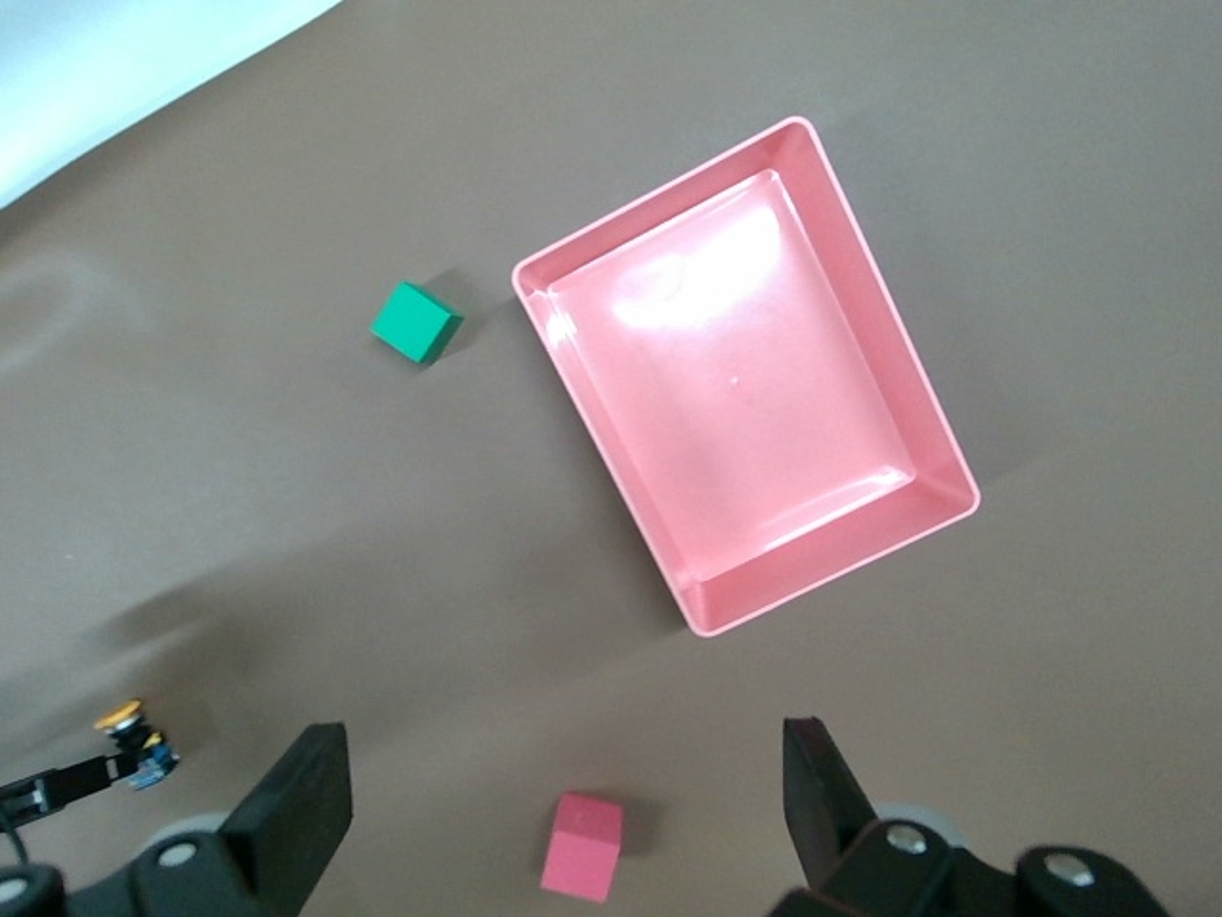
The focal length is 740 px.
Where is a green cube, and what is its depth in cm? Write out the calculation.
Location: (417, 323)
Edges: (387, 304), (445, 343)
Apparent size = sqrt((445 - 387)^2 + (343 - 304)^2) = 70 px
Actual size: about 5.6 cm
Depth = focal length * actual size / apparent size = 740 * 5.6 / 70 = 59.2 cm
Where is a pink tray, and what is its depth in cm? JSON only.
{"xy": [718, 325], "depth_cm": 63.5}
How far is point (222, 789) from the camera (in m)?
0.727
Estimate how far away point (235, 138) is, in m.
0.623
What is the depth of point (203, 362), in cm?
65.6
